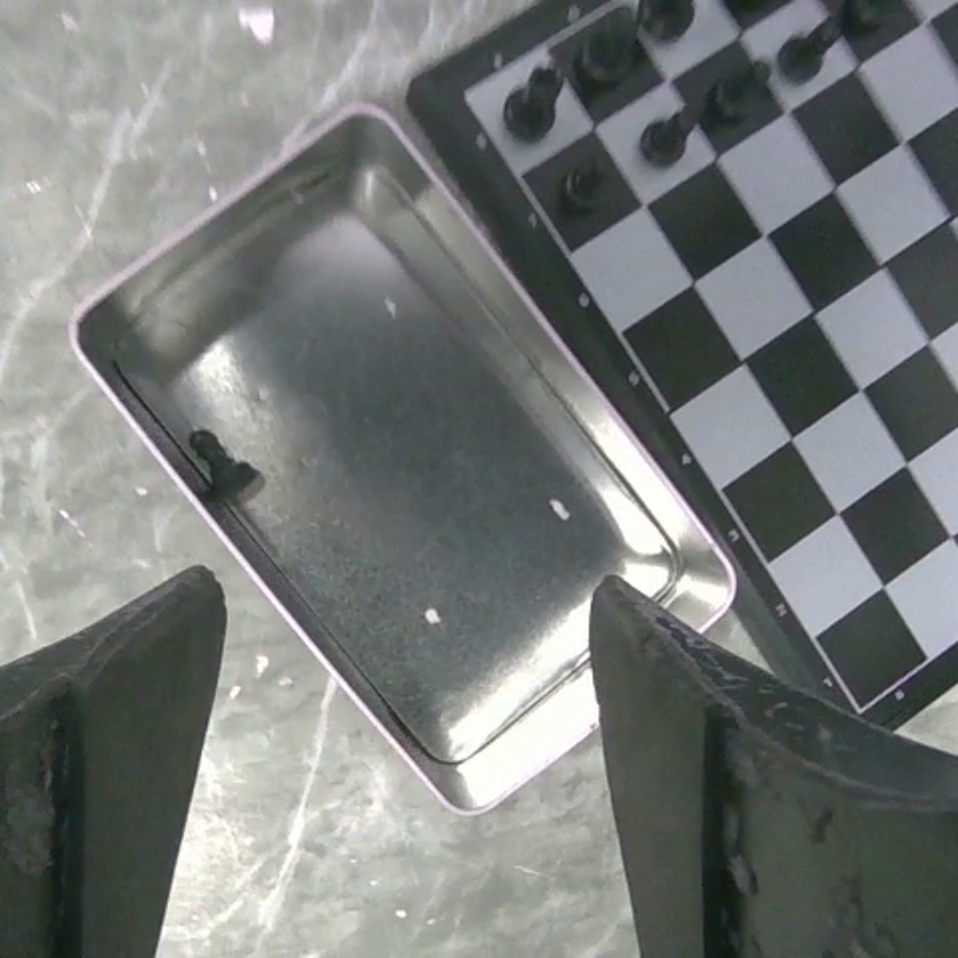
**Question:** My fingers vs the board at (919, 314): how far apart, left to right?
(A) left 7 inches
(B) right 7 inches
**Answer:** (B) right 7 inches

**Question:** How far into the scene is the board at (919, 314), counting from the camera?
(A) 21 inches
(B) 12 inches
**Answer:** (B) 12 inches

**Question:** Compared with the jaws, is the black pawn at (531, 100) on the left or the right?
(A) right
(B) left
**Answer:** (A) right

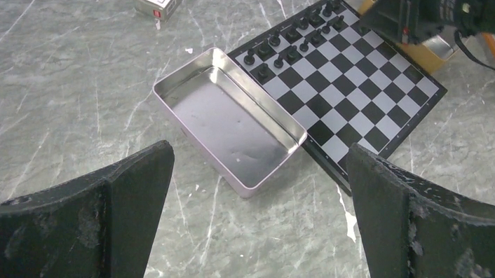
**Question:** My fingers vs the board at (357, 92): how far apart, left to right?
(A) right 6 inches
(B) left 6 inches
**Answer:** (A) right 6 inches

**Question:** How far into the scene is the board at (357, 92), counting from the camera?
(A) 19 inches
(B) 10 inches
**Answer:** (A) 19 inches

**Question:** Compared with the jaws, is the metal tin at (248, 136) on the left or the right?
(A) right
(B) left
**Answer:** (B) left

